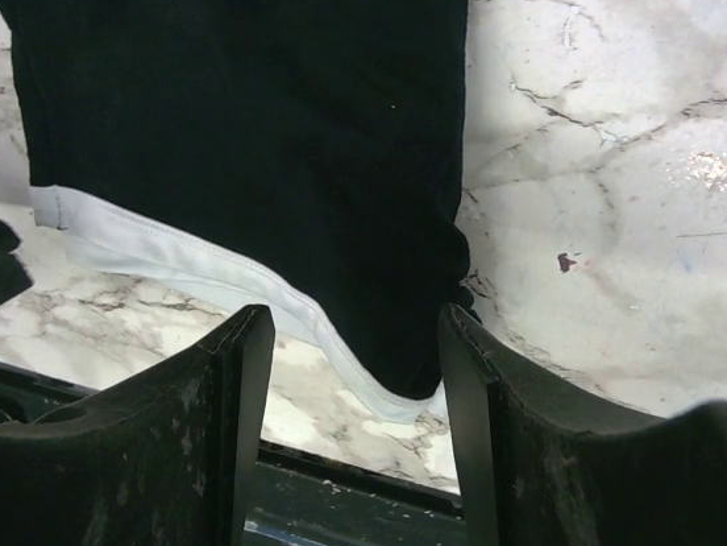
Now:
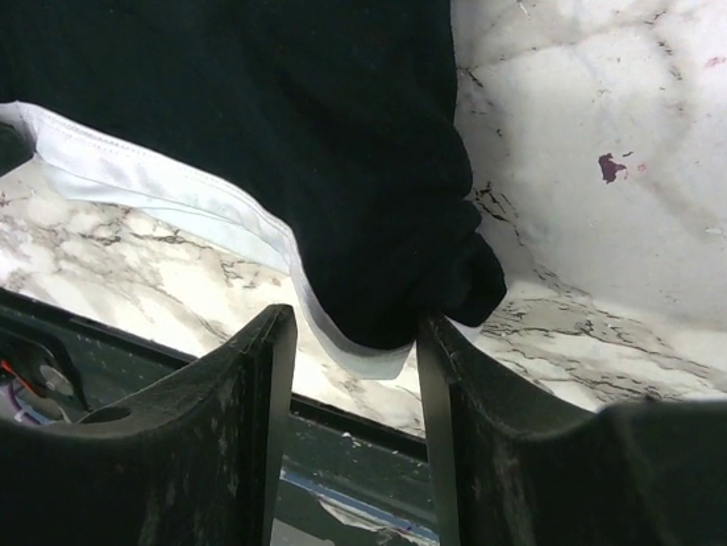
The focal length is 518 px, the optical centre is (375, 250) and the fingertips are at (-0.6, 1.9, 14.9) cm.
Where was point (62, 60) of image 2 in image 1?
[116, 154]
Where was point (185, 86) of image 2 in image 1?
[235, 185]
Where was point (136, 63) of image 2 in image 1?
[191, 164]
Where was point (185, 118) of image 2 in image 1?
[229, 209]
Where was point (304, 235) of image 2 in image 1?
[342, 308]
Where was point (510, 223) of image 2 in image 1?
[491, 299]
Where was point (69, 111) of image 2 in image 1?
[114, 198]
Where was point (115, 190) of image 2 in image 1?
[140, 263]
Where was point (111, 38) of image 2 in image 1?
[170, 142]
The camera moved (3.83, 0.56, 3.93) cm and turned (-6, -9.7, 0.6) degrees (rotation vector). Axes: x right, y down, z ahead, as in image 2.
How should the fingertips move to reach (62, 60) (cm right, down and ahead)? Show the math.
In image 1: (116, 154)
Lens distortion: small
With the camera's turn undone = (116, 154) rotated by (6, 9.7, -0.6) degrees = (212, 107)
Shift in x = 212 - 62 = 150 px
Pixels from centre = 212 - 375 = -163 px
Depth = (focal length * move right - pixels from centre * move ahead) / shift = (518 * 3.83 - (-163) * 3.93) / 150 = (1983.94 - (-640.59)) / 150 = 2624.53 / 150 = 17.5 cm
Right of the camera = (x - centre x) * depth / focal length = (62 - 375) * 17.5 / 518 = -10.6 cm
Down from the camera = (y - centre y) * depth / focal length = (60 - 250) * 17.5 / 518 = -6.4 cm
From the fingertips = (right, down, depth) - fingertips = (-10.6, -6.4, 17.5) - (-0.6, 1.9, 14.9) = (-10.0, -8.3, 2.6) cm
Would the fingertips close on that exact spot? no
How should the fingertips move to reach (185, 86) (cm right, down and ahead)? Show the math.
In image 1: (235, 185)
Lens distortion: small
With the camera's turn undone = (235, 185) rotated by (6, 9.7, -0.6) degrees = (323, 133)
Shift in x = 323 - 185 = 138 px
Pixels from centre = 323 - 375 = -52 px
Depth = (focal length * move right - pixels from centre * move ahead) / shift = (518 * 3.83 - (-52) * 3.93) / 138 = (1983.94 - (-204.36)) / 138 = 2188.3 / 138 = 15.9 cm
Right of the camera = (x - centre x) * depth / focal length = (185 - 375) * 15.9 / 518 = -5.8 cm
Down from the camera = (y - centre y) * depth / focal length = (86 - 250) * 15.9 / 518 = -5.0 cm
From the fingertips = (right, down, depth) - fingertips = (-5.8, -5.0, 15.9) - (-0.6, 1.9, 14.9) = (-5.2, -6.9, 1.0) cm
Would the fingertips close on that exact spot? no
